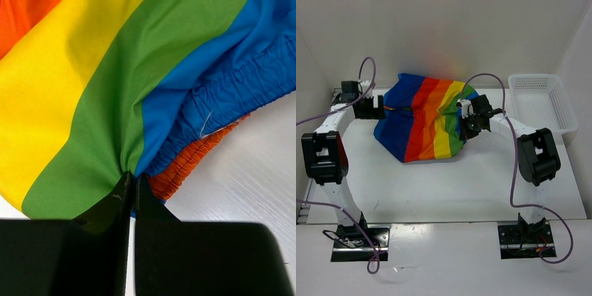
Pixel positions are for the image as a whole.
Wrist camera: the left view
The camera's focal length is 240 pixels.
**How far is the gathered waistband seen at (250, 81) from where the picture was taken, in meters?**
around 0.133 m

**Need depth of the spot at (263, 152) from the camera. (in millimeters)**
around 176 mm

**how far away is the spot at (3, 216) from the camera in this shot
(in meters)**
around 0.261 m

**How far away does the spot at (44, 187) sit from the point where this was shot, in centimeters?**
around 18.5 cm

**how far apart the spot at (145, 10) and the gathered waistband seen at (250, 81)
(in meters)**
around 0.076 m

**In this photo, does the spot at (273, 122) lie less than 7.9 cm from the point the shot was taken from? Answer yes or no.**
no

